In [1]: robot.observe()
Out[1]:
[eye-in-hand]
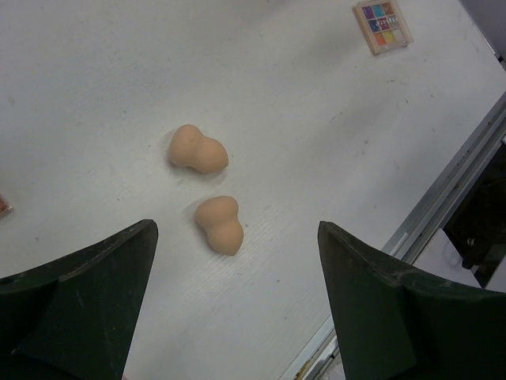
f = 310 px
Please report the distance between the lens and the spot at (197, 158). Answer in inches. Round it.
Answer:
11 inches.
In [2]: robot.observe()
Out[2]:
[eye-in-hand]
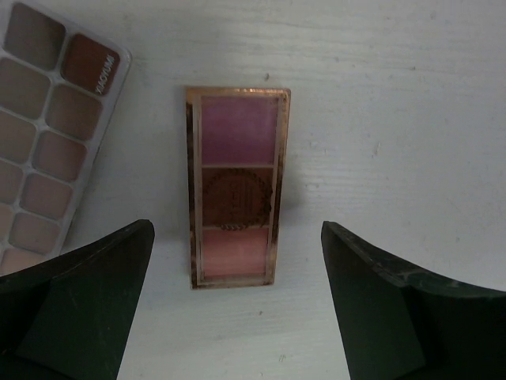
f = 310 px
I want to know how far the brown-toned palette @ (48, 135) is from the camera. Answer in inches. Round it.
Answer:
5 inches.
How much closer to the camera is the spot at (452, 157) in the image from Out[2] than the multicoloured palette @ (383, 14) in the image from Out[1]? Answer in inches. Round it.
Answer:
10 inches.
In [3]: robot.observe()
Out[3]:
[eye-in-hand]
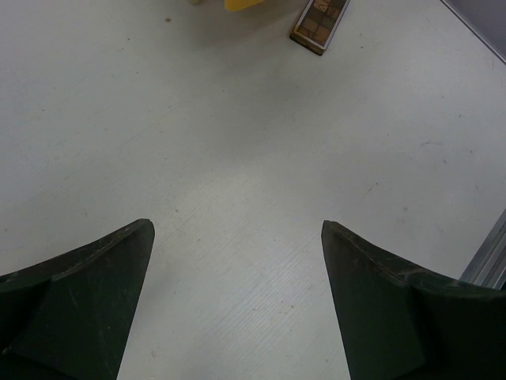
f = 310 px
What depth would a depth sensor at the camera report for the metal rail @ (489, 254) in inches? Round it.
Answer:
16 inches.
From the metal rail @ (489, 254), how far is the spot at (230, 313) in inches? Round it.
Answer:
14 inches.
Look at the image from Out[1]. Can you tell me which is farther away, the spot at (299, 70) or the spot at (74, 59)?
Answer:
The spot at (299, 70).
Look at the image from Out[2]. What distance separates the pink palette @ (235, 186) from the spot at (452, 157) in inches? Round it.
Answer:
5 inches.
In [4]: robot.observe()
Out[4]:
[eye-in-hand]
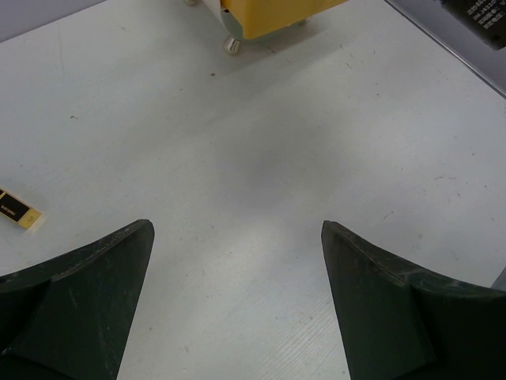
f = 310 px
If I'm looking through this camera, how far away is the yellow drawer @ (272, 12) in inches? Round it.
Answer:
14 inches.
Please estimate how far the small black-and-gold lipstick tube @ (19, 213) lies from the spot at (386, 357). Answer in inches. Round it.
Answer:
15 inches.
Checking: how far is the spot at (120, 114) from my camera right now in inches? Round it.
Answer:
17 inches.
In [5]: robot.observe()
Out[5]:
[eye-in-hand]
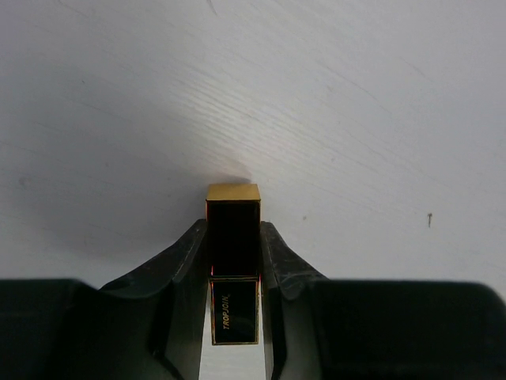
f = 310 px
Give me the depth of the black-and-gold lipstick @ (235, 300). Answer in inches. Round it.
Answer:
5 inches.
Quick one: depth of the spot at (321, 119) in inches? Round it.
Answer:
6 inches.
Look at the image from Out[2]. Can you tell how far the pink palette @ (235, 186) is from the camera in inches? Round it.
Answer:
6 inches.
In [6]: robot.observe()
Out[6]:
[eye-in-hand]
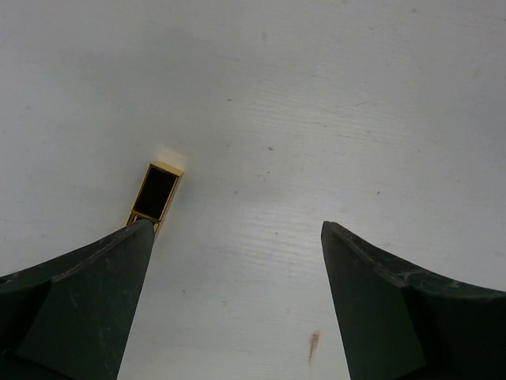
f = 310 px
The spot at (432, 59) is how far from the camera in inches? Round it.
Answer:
9 inches.
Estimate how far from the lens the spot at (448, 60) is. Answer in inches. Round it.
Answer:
9 inches.
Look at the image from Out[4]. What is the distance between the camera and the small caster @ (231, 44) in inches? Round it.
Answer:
19 inches.
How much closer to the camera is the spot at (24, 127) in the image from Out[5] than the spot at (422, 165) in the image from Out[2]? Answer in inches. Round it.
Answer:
2 inches.
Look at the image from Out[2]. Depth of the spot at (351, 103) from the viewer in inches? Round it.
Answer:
6 inches.
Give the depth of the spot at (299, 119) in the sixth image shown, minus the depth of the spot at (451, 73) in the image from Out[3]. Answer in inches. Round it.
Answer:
-9 inches.
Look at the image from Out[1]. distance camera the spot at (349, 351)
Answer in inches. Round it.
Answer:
4 inches.
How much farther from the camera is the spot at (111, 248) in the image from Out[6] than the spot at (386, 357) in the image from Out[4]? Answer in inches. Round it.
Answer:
1 inch.
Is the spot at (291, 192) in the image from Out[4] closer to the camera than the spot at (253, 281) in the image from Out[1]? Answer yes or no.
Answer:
No.
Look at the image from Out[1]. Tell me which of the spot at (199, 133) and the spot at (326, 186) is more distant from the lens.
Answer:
The spot at (326, 186).
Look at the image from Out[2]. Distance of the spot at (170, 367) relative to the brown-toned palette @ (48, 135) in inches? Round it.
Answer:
6 inches.
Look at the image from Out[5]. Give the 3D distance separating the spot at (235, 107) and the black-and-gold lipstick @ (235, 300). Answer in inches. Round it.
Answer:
3 inches.
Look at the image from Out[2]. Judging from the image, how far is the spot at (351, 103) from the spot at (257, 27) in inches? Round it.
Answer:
2 inches.
